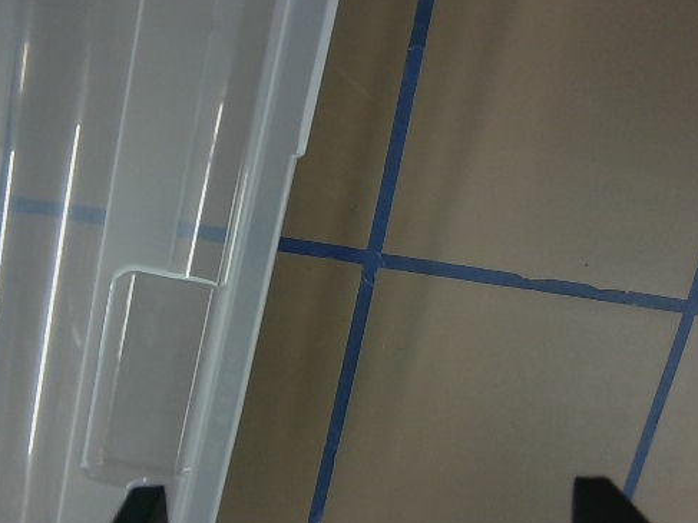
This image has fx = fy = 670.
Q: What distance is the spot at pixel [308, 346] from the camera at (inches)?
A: 17.9
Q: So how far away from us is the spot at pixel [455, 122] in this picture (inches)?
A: 16.9
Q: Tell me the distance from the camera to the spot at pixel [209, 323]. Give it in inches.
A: 17.3
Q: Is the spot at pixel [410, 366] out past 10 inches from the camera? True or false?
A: true
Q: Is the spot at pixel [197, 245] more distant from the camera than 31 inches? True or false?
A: false
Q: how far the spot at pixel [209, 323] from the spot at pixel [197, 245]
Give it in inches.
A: 2.1
